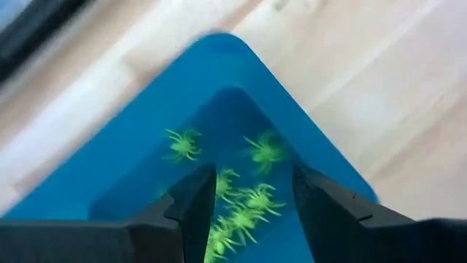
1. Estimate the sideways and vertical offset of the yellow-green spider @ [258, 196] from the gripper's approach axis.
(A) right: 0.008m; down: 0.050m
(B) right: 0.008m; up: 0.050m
A
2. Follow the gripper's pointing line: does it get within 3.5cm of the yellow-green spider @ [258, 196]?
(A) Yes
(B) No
B
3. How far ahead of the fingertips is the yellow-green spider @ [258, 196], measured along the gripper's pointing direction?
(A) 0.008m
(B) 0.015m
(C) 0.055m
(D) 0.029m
C
